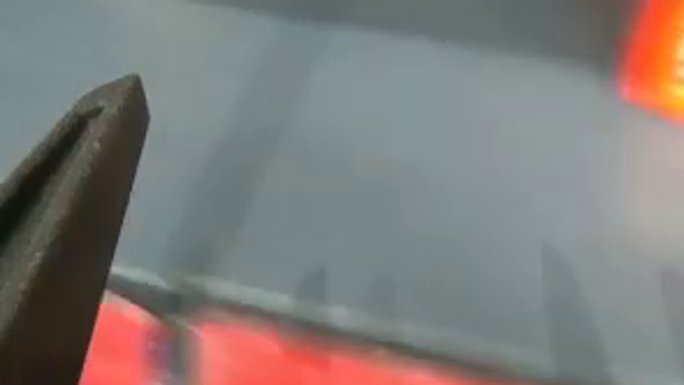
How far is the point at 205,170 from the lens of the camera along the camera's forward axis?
0.738 ft

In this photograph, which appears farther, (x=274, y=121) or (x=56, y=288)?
(x=274, y=121)

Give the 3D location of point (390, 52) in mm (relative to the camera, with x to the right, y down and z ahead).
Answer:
(16, -46, 245)

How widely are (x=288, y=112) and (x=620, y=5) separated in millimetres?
119

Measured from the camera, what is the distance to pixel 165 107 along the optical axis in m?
0.24

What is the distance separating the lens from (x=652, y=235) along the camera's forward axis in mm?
207

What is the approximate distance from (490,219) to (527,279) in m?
0.02

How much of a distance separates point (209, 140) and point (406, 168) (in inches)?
2.36

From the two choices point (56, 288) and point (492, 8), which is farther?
point (492, 8)

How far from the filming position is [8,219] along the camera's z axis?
92 mm

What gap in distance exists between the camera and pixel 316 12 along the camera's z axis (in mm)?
256

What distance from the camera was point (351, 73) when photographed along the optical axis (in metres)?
0.24

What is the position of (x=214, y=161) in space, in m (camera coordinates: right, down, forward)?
(-0.037, -0.010, 0.227)

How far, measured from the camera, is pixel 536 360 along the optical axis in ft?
0.63

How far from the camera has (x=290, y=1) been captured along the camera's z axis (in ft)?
0.85

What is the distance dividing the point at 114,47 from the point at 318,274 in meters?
0.11

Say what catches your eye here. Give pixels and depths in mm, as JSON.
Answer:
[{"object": "shelf", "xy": [342, 151], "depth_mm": 227}]
